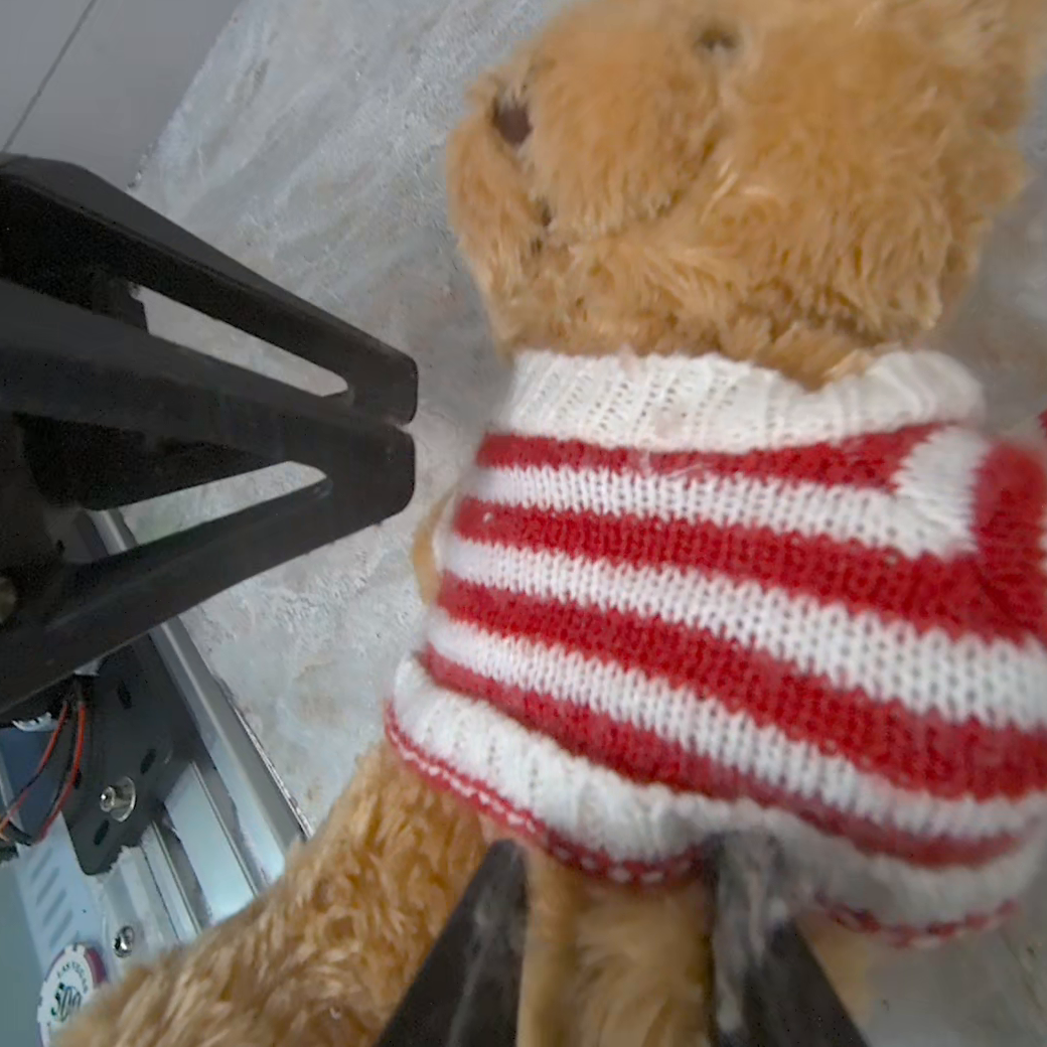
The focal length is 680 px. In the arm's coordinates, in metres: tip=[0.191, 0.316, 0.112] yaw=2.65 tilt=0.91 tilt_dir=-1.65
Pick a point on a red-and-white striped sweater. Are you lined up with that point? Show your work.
Red-and-white striped sweater: at (751, 592)
Spot straight below the gripper: (596, 878)
Offset right in the picture ≈ 0.025 m
Offset up in the picture ≈ 0.035 m
Picture right, in the arm's axes = (cos(yaw), sin(yaw)) = (cos(2.65), sin(2.65)) = (-0.882, 0.472)
Picture up, in the arm's axes = (-sin(yaw), cos(yaw)) = (-0.472, -0.882)
Move = offset right * picture right + offset up * picture up = 0.025 * (-0.882, 0.472) + 0.035 * (-0.472, -0.882) = (-0.039, -0.019) m
New position = tip + move = (0.191, 0.316) + (-0.039, -0.019) = (0.152, 0.297) m
Length of the move = sqrt((-0.039)^2 + (-0.019)^2) = 0.043 m
Lined up (within 0.02 m)? 0.043 >= 0.02, so no
